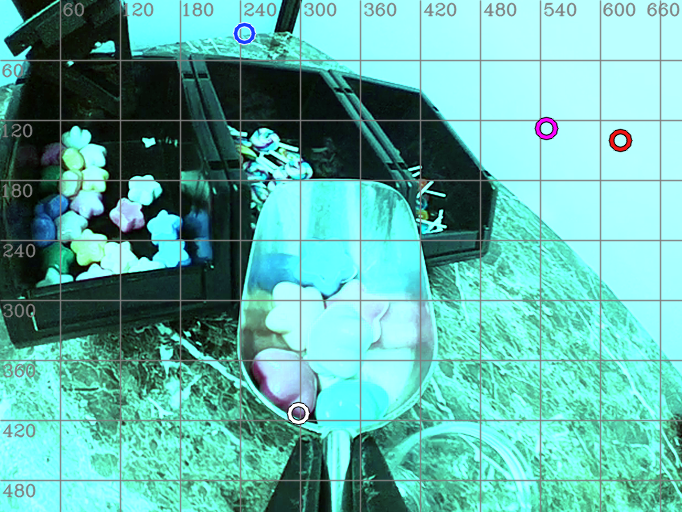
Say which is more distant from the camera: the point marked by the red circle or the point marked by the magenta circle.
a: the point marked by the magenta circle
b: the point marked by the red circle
a
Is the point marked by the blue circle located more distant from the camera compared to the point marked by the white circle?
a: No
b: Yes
b
